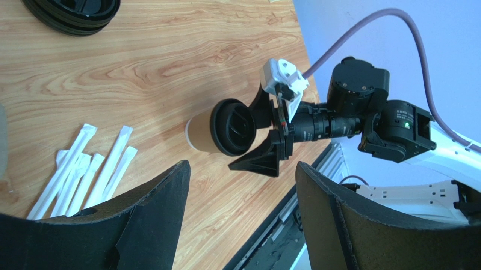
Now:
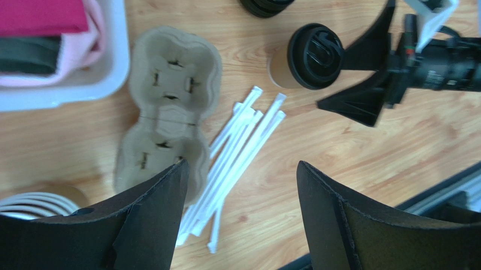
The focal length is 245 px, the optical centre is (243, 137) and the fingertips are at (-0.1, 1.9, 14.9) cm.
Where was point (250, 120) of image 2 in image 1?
[86, 168]
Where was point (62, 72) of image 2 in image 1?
out of view
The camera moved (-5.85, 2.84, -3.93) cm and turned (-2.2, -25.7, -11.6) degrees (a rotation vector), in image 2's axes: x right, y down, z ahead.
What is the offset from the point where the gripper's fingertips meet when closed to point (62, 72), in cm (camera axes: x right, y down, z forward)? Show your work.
Match in image 1: out of view, so can't triangulate
Depth by eye ≈ 20.3 cm
Right of the camera ≈ -15.3 cm
Down from the camera ≈ -5.5 cm
From the fingertips = (right, down, depth) - fingertips = (-15.3, -5.5, 20.3) - (-0.1, 1.9, 14.9) = (-15.2, -7.4, 5.4) cm
Would the fingertips close on that exact spot? no
